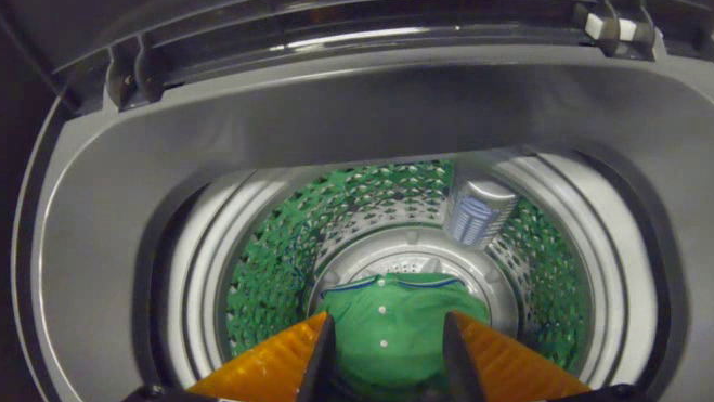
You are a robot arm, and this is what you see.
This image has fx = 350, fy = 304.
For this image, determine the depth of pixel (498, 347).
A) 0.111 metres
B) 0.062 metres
A
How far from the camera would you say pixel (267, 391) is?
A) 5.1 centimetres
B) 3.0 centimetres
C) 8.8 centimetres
C
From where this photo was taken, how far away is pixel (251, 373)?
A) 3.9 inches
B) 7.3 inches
A
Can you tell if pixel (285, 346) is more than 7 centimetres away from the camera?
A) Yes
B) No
A
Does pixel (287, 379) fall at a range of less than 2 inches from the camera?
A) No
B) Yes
A
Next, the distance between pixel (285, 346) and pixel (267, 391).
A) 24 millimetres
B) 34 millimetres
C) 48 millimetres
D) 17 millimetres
B
